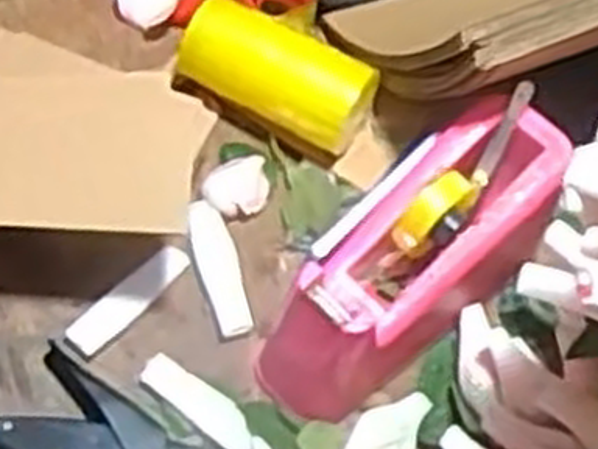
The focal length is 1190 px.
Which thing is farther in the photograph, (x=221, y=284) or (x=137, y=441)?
(x=221, y=284)

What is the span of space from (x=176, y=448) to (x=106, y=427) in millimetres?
41

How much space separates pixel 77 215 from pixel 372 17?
294 millimetres

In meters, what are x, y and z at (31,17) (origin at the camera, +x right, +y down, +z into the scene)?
(-0.189, -0.146, 0.828)

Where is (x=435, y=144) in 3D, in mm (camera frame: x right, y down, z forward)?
(78, -47, 697)

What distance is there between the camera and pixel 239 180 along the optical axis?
2.509 feet

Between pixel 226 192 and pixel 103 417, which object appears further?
pixel 226 192

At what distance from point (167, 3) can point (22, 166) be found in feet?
0.684

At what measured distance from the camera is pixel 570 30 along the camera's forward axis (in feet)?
2.148

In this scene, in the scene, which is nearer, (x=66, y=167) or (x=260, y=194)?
(x=66, y=167)

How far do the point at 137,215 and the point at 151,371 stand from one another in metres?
0.097

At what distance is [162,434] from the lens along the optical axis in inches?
26.56

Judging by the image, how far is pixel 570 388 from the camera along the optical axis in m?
0.660

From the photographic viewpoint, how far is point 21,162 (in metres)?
0.672

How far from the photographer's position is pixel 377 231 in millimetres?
681

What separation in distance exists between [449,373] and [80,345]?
0.222m

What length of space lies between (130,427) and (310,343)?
0.112 metres

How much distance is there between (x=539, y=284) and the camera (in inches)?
22.17

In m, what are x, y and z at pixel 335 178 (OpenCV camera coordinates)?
(0.023, -0.030, 0.777)

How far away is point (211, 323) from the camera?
0.722m

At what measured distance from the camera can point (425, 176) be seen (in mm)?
694
